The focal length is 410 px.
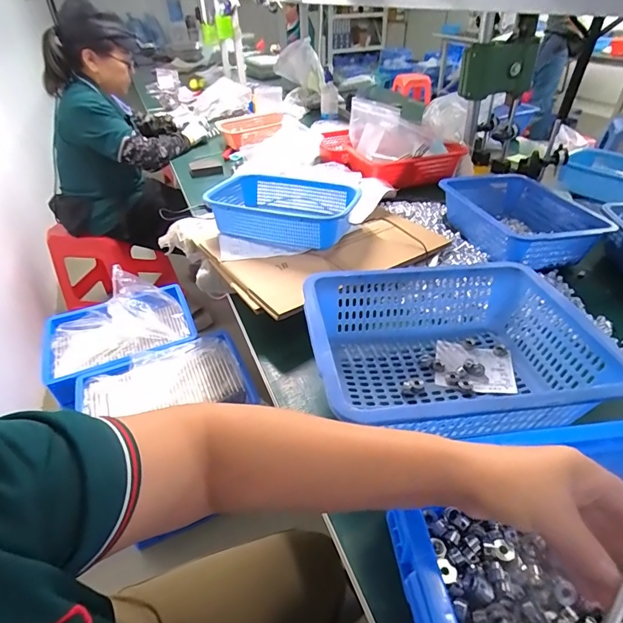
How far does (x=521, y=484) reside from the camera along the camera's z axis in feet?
0.933

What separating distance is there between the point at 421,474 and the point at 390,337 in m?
0.369

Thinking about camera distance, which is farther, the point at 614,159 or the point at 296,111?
the point at 296,111

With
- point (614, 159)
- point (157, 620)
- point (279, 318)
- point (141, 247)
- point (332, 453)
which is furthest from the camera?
point (141, 247)

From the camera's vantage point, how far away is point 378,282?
61.9 cm

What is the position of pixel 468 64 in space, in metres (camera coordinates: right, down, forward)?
(0.397, -0.627, 1.042)

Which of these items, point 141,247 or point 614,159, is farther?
point 141,247

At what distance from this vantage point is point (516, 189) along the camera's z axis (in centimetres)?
97.7

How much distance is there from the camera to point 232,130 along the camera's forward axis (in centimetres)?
152.3

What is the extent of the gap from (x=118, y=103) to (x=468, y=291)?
158.2cm

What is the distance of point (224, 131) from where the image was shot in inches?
57.69

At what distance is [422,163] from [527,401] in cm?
83.8

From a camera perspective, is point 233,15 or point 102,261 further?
point 102,261

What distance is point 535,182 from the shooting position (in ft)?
3.235

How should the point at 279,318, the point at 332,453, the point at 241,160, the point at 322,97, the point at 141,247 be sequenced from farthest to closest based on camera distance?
the point at 141,247 > the point at 322,97 > the point at 241,160 > the point at 279,318 > the point at 332,453

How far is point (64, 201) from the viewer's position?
159.2 cm

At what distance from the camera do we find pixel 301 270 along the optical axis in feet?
2.378

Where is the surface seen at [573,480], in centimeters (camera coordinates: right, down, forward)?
(18.0, 11.6, 28.2)

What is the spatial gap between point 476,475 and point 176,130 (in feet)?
5.286

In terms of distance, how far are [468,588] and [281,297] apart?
47.1 centimetres

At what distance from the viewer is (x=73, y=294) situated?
1842 mm

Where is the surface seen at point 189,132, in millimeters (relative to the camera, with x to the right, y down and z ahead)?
(-468, -689, 1580)

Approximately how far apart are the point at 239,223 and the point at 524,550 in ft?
2.190
